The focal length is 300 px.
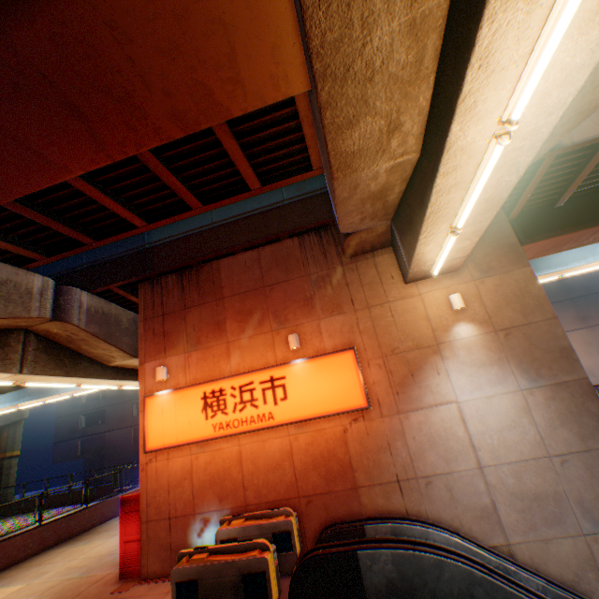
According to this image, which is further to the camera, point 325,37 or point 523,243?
point 523,243

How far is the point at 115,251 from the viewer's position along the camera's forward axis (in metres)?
11.9

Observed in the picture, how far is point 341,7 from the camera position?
2.86m

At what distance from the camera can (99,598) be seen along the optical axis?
746 centimetres

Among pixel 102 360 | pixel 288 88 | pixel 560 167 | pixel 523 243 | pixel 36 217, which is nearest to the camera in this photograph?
pixel 288 88

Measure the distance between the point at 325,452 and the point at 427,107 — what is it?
7806 mm

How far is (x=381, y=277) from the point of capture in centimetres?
905

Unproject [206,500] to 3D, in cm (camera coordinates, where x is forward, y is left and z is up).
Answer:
(827, 257, -555)

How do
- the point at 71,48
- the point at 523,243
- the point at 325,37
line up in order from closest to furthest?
the point at 325,37 < the point at 71,48 < the point at 523,243

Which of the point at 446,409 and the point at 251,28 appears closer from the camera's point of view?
the point at 251,28

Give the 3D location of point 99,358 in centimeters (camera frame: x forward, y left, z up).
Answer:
(1268, 846, -252)

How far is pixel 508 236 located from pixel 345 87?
24.3 ft

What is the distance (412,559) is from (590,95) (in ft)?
25.3

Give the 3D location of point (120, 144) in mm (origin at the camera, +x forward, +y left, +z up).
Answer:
(4617, 2763, 2388)

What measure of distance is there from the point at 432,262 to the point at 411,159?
133 inches

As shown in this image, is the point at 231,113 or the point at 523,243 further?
the point at 523,243

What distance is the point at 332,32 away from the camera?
3031 mm

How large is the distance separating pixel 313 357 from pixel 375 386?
187 centimetres

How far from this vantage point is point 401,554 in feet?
16.4

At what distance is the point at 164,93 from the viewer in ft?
13.3

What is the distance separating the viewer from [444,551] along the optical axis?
5113 mm

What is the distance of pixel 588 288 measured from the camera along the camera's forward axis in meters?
29.7

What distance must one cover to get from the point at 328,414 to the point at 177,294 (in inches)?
257
